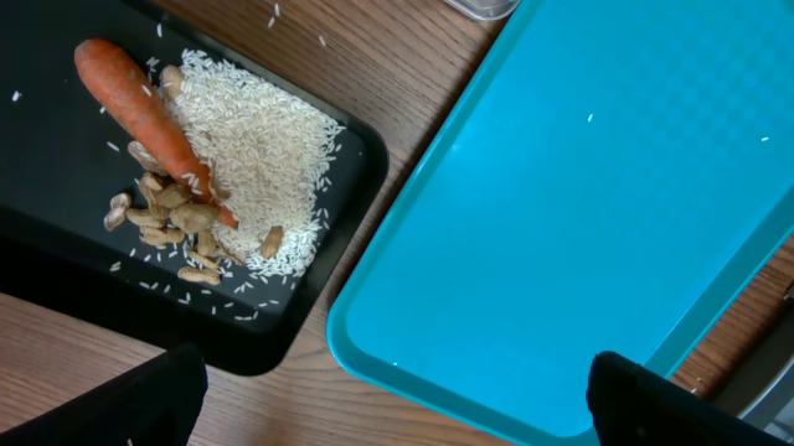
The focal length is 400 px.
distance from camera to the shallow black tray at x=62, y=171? about 9.8 in
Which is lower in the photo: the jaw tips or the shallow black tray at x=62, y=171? the jaw tips
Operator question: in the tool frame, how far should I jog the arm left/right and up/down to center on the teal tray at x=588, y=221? 5.9 in to the right and 2.5 in down
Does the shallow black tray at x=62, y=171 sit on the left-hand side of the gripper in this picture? yep
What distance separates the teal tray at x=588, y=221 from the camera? about 12.4 in
